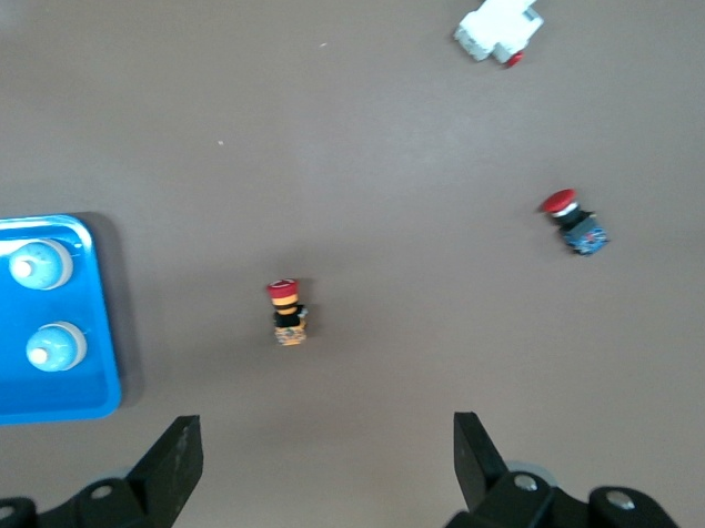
Q1. How far does the surface at (668, 48) lie from the point of view of this shot? Tell me briefly.
A1. I'd say 484 millimeters.

Q2. How far does the surface at (636, 509) lie from the point of view of this shot? Tell me briefly.
A2. I'd say 91 millimeters.

Q3. How far does the surface at (36, 91) lie from the point of view of this shot? Tell me briefly.
A3. I'd say 518 millimeters.

Q4. How far does the surface at (41, 278) lie from the point of view of this shot? Tell me briefly.
A4. I'd say 521 millimeters.

Q5. How far does the surface at (200, 443) lie from the point of view of this shot? Tell me briefly.
A5. I'd say 150 millimeters.

Q6. How far does the surface at (103, 437) lie from the point of view of this shot? Tell me briefly.
A6. I'd say 594 millimeters.

